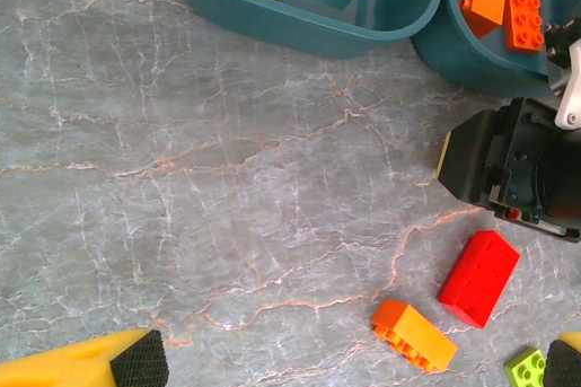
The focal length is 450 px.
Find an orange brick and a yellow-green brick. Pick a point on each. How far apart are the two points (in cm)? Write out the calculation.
Orange brick: at (408, 333), depth ≈ 27.5 cm
Yellow-green brick: at (525, 370), depth ≈ 33.3 cm
Gap in the image plane ≈ 10.7 cm
Depth gap = 33.3 - 27.5 = 5.8 cm
Distance = √(gap in the image plane² + depth gap²) = √(10.7² + 5.8²) = 12.2 cm
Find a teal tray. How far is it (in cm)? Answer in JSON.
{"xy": [316, 20], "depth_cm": 23.3}
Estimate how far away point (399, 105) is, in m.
0.327
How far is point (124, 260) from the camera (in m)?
0.244
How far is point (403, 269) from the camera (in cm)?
31.4
